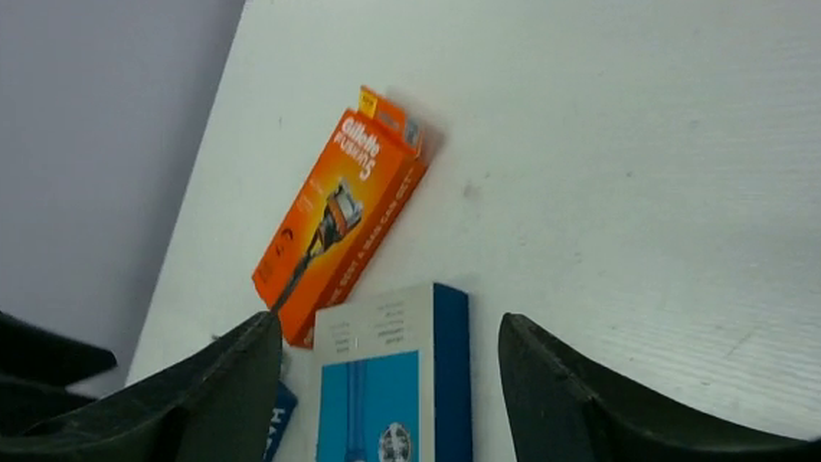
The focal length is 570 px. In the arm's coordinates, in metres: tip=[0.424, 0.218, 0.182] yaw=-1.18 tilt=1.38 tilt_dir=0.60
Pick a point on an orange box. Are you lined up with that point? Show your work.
Orange box: at (369, 167)
Where the gripper would land, going straight down: (668, 392)
Gap right in the picture: about -0.175 m
Gap up in the picture: about 0.186 m
Picture right, in the arm's axes = (cos(yaw), sin(yaw)) = (cos(-1.18), sin(-1.18)) = (0.381, -0.925)
Picture up, in the arm's axes = (-sin(yaw), cos(yaw)) = (0.925, 0.381)
Move = gap right * picture right + gap up * picture up = -0.175 * (0.381, -0.925) + 0.186 * (0.925, 0.381) = (0.105, 0.233) m
New position = tip + move = (0.424, 0.218) + (0.105, 0.233) = (0.529, 0.451) m
Distance to move = sqrt(0.105^2 + 0.233^2) = 0.256 m
Lined up (within 0.02 m)? 0.256 >= 0.02, so no
